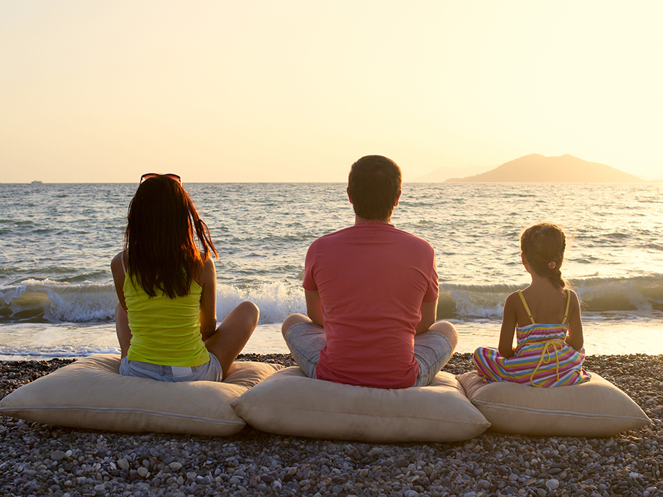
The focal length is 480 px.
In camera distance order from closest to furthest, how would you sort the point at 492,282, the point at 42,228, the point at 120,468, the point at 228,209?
the point at 120,468, the point at 492,282, the point at 42,228, the point at 228,209

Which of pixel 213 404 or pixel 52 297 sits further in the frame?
pixel 52 297

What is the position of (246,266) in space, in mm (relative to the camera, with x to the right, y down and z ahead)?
(-2096, 447, 11885)

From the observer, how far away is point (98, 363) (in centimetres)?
319

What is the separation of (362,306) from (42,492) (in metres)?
1.71

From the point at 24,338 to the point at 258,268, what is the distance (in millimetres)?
5880

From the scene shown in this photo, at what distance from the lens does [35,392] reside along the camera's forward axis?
275 centimetres

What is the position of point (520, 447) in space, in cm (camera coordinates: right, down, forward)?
(103, 108, 263)

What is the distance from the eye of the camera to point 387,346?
2662 millimetres

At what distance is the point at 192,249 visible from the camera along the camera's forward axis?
2.79m

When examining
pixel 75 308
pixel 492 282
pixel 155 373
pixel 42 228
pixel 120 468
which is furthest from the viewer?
pixel 42 228

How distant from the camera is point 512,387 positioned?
2827 mm

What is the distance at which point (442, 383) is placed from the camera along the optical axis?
9.99 feet

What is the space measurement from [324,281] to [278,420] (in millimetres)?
795

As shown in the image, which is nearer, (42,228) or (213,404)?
(213,404)

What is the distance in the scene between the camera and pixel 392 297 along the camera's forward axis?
8.47 feet

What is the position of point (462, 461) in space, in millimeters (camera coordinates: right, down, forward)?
(675, 1096, 2493)

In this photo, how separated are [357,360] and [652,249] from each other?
15.0m

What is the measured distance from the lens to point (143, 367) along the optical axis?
2.92 metres

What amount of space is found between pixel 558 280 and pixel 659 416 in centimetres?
118

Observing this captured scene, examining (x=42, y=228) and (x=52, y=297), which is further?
(x=42, y=228)

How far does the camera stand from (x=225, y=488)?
219cm

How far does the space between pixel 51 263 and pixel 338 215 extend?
557 inches
